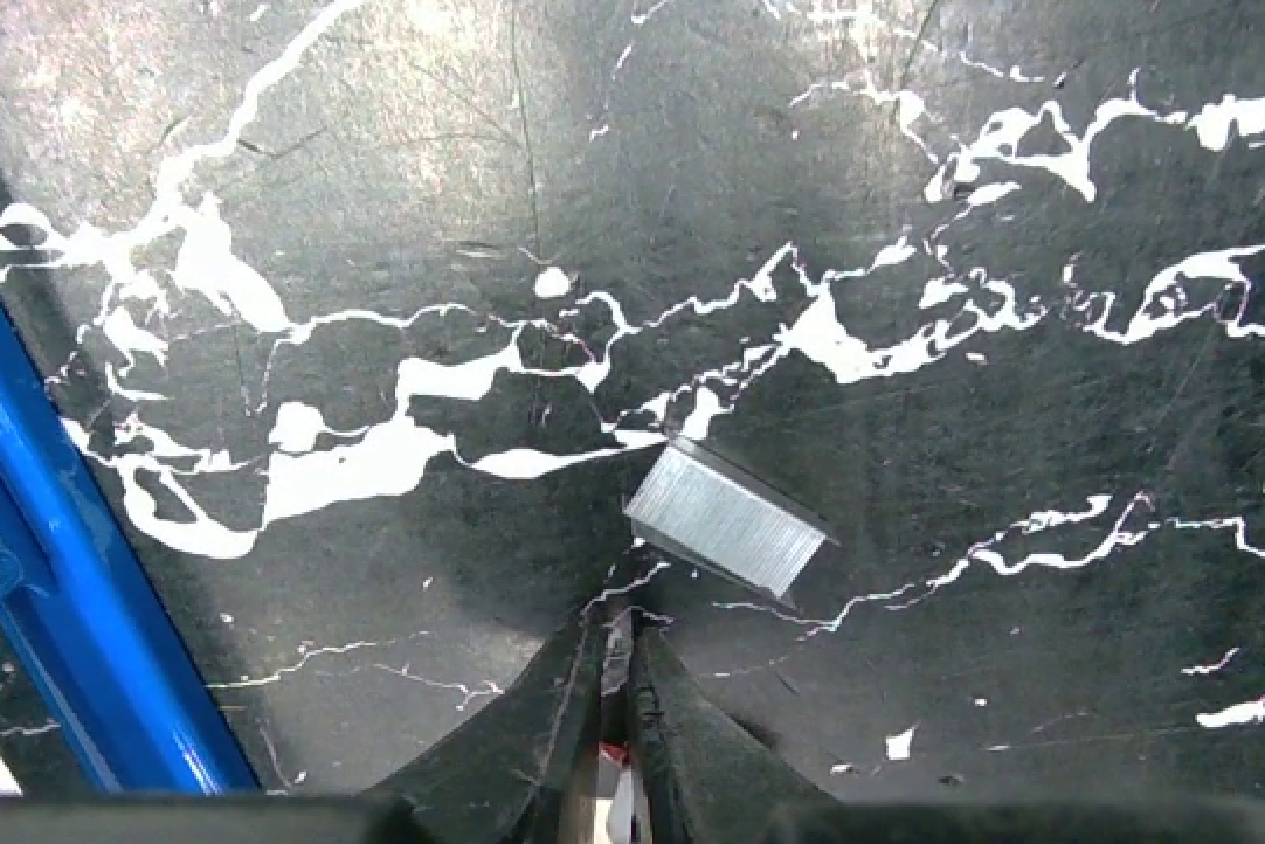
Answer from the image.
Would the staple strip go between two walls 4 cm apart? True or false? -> True.
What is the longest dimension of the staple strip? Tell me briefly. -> Roughly 2.9 cm at its longest.
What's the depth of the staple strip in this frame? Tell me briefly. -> 13.9 cm or so.
